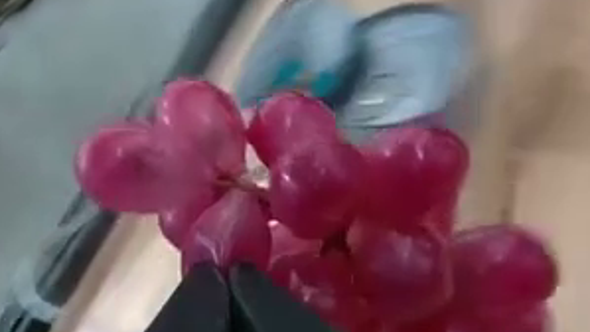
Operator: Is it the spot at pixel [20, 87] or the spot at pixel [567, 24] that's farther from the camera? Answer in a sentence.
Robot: Out of the spot at pixel [20, 87] and the spot at pixel [567, 24], the one further from the camera is the spot at pixel [20, 87].
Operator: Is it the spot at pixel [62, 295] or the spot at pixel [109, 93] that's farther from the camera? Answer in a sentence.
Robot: Out of the spot at pixel [62, 295] and the spot at pixel [109, 93], the one further from the camera is the spot at pixel [109, 93].
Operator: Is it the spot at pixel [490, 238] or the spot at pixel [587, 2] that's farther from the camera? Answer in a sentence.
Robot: Out of the spot at pixel [490, 238] and the spot at pixel [587, 2], the one further from the camera is the spot at pixel [587, 2].
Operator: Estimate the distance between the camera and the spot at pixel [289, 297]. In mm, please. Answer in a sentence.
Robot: The spot at pixel [289, 297] lies at roughly 91 millimetres from the camera.
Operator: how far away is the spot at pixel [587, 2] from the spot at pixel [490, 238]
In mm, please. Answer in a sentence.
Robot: The estimated distance from the spot at pixel [587, 2] to the spot at pixel [490, 238] is 302 millimetres.
